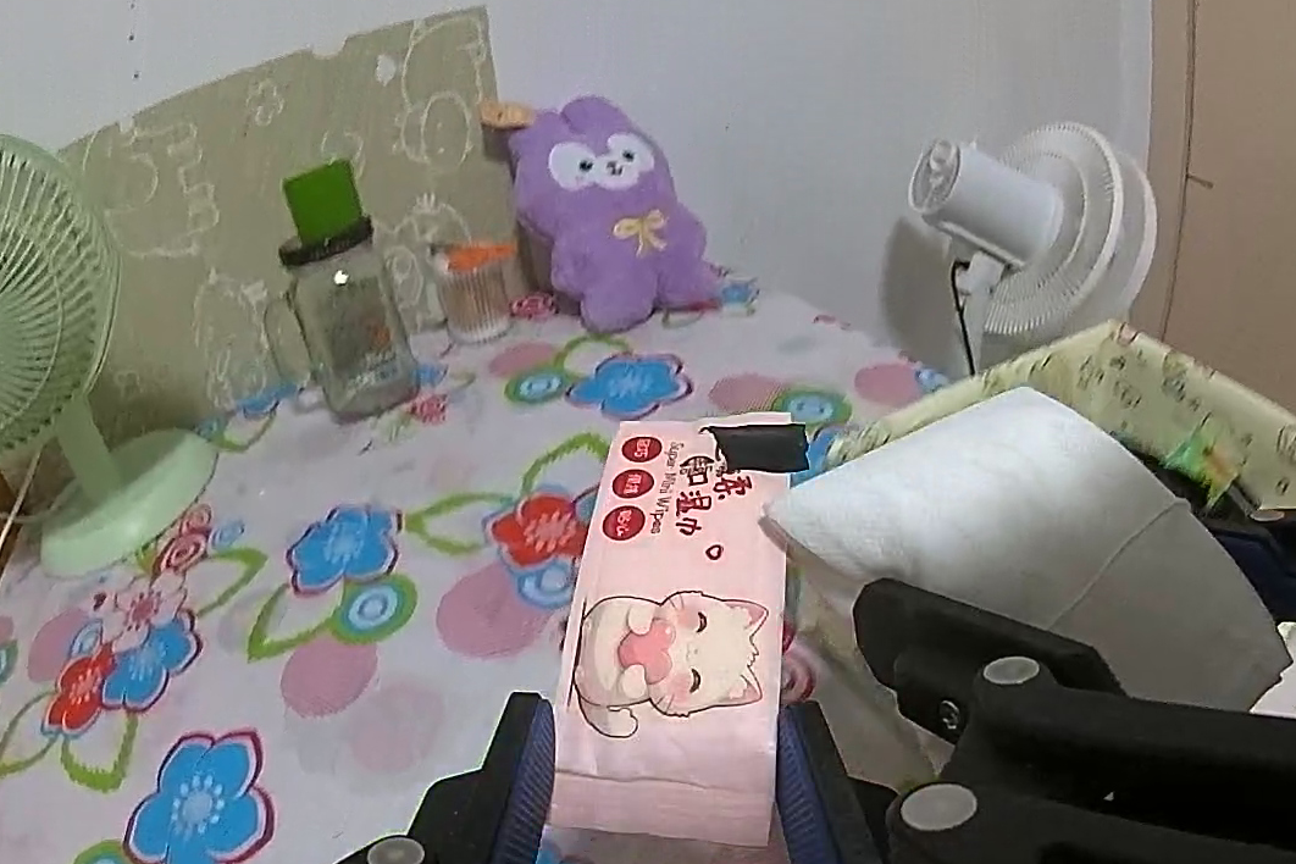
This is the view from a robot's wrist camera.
- How wide must the gripper open to fit around the pink wet-wipe pack, in millimeters?
= 40
